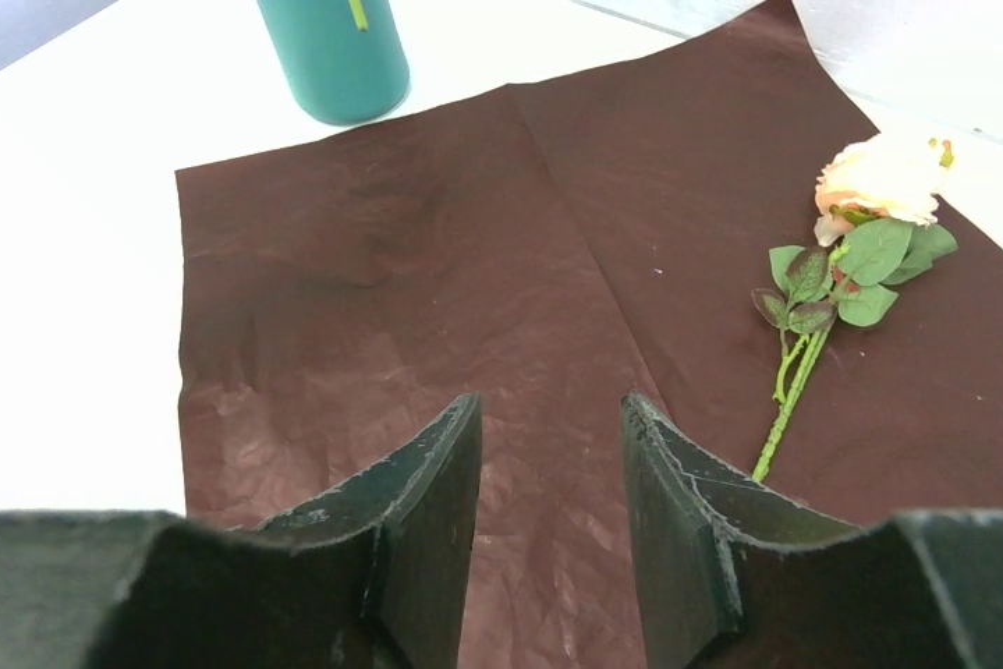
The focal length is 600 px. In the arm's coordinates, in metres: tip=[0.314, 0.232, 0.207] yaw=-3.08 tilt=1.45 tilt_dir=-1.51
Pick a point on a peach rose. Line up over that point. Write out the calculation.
Peach rose: at (881, 180)
Going straight down, the gripper lands at: (561, 568)
Error right in the image ≈ 0.201 m
Error up in the image ≈ 0.214 m
Image right, in the arm's axes = (cos(yaw), sin(yaw)) = (cos(-3.08), sin(-3.08)) = (-0.998, -0.062)
Image up, in the arm's axes = (-sin(yaw), cos(yaw)) = (0.062, -0.998)
Move = error right * image right + error up * image up = 0.201 * (-0.998, -0.062) + 0.214 * (0.062, -0.998) = (-0.187, -0.226) m
Target = tip + move = (0.314, 0.232) + (-0.187, -0.226) = (0.127, 0.006) m
Length of the move = sqrt((-0.187)^2 + (-0.226)^2) = 0.293 m
Lined up to begin with (within 0.02 m)? 0.293 >= 0.02, so no
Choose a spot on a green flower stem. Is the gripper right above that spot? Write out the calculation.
Green flower stem: at (815, 337)
Going straight down, the gripper lands at: (561, 568)
Error right in the image ≈ 0.153 m
Error up in the image ≈ 0.127 m
Image right, in the arm's axes = (cos(yaw), sin(yaw)) = (cos(-3.08), sin(-3.08)) = (-0.998, -0.062)
Image up, in the arm's axes = (-sin(yaw), cos(yaw)) = (0.062, -0.998)
Move = error right * image right + error up * image up = 0.153 * (-0.998, -0.062) + 0.127 * (0.062, -0.998) = (-0.145, -0.136) m
Target = tip + move = (0.314, 0.232) + (-0.145, -0.136) = (0.169, 0.096) m
Length of the move = sqrt((-0.145)^2 + (-0.136)^2) = 0.199 m
Lined up (within 0.02 m)? 0.199 >= 0.02, so no
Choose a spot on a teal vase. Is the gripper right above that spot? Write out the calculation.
Teal vase: at (335, 35)
Going straight down, the gripper lands at: (561, 568)
Error right in the image ≈ -0.158 m
Error up in the image ≈ 0.345 m
Image right, in the arm's axes = (cos(yaw), sin(yaw)) = (cos(-3.08), sin(-3.08)) = (-0.998, -0.062)
Image up, in the arm's axes = (-sin(yaw), cos(yaw)) = (0.062, -0.998)
Move = error right * image right + error up * image up = -0.158 * (-0.998, -0.062) + 0.345 * (0.062, -0.998) = (0.179, -0.335) m
Target = tip + move = (0.314, 0.232) + (0.179, -0.335) = (0.493, -0.103) m
Length of the move = sqrt(0.179^2 + (-0.335)^2) = 0.380 m
Lined up (within 0.02 m)? 0.380 >= 0.02, so no
